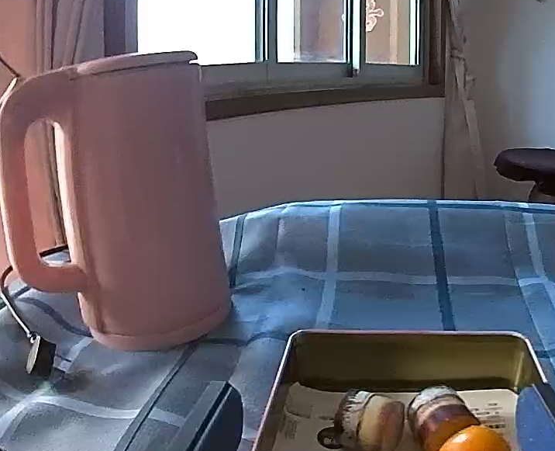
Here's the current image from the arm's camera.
So how much further back is point 362,306 than the tin at 411,350, then? In centimeters, please.

11.9 centimetres

So how much further back is point 467,157 than point 233,411, then? In centimeters, please.

232.8 centimetres

So how much further back is point 444,105 than point 312,139, then? In centimeters, please.

75.3 centimetres

So how much further back is point 329,96 than point 106,235, then? In centimeters, please.

134.6 centimetres

I want to know how far point 312,139 is from the tin at 411,350. In centimeters, please.

145.3 centimetres

How far apart, point to point, are point 233,411 and point 362,306? In centimeters, please.

30.7 centimetres

Say how far point 467,157 is from point 106,235. In centimeters, please.

241.6 centimetres

